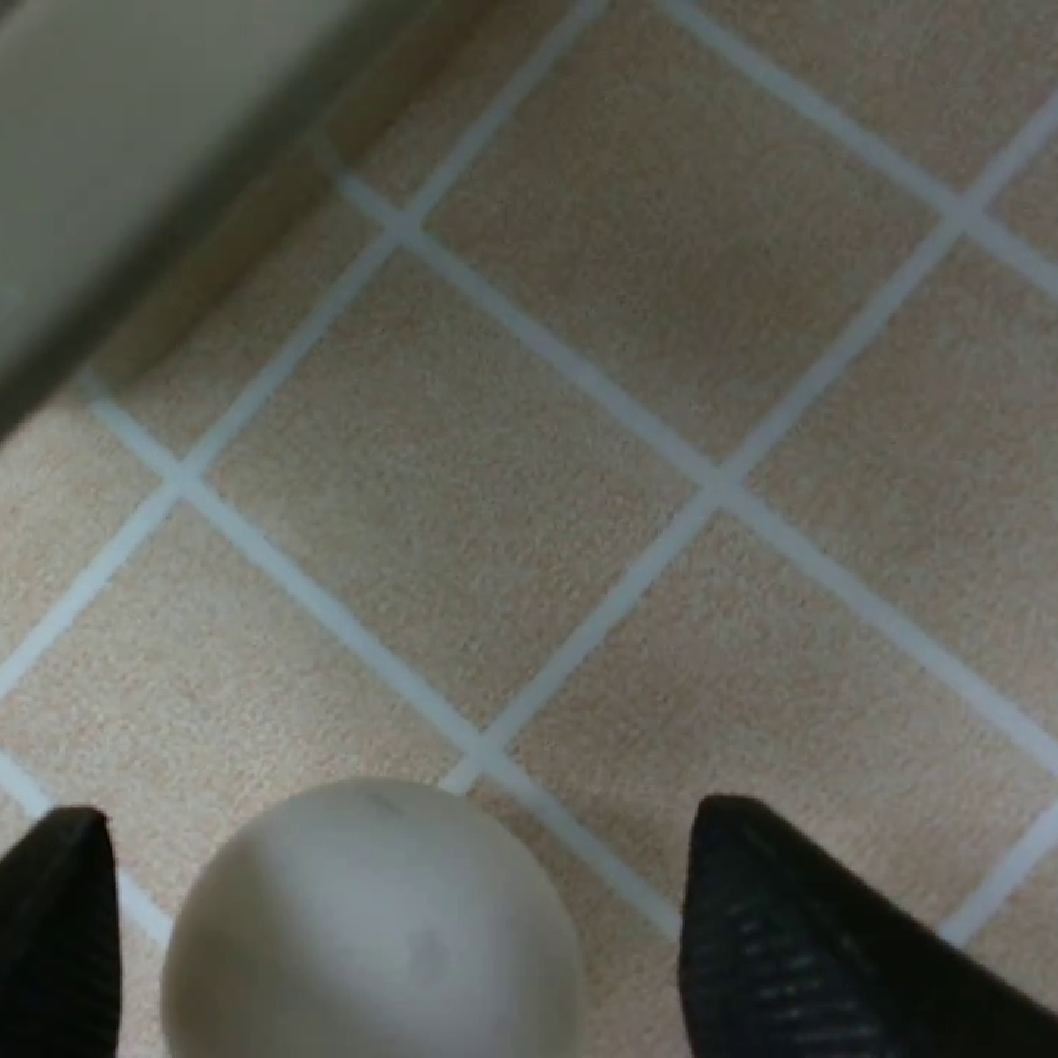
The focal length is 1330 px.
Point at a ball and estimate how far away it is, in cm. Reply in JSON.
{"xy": [372, 930], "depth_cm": 11.0}
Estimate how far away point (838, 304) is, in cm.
14.6
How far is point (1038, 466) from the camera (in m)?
0.14
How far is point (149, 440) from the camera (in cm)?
15.8
